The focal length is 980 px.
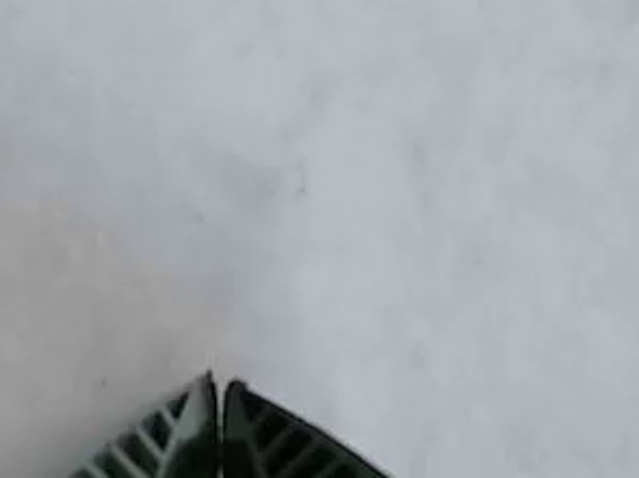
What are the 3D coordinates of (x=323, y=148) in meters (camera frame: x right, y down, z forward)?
(0.001, -0.013, 0.143)

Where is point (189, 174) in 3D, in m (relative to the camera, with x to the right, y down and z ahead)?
(-0.019, -0.010, 0.143)

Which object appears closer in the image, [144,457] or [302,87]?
[144,457]

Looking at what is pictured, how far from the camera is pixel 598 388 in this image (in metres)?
0.143

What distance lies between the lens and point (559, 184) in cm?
14.3

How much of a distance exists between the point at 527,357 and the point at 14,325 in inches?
2.97

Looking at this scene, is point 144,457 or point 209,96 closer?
point 144,457

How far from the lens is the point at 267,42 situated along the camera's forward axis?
5.62 inches

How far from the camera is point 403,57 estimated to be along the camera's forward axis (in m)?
0.143

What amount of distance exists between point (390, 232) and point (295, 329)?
0.065 ft

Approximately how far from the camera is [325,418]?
0.470 ft

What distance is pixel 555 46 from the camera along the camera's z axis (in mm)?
143

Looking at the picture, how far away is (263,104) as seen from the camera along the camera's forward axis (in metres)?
0.143

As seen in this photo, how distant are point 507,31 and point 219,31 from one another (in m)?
0.042

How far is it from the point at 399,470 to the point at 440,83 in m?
0.057

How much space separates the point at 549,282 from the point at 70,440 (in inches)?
2.90

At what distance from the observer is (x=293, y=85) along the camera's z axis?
0.469 ft

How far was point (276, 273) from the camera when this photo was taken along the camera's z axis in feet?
0.469

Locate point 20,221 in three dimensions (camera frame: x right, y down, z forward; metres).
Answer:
(-0.044, -0.003, 0.143)

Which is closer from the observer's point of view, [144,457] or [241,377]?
[144,457]
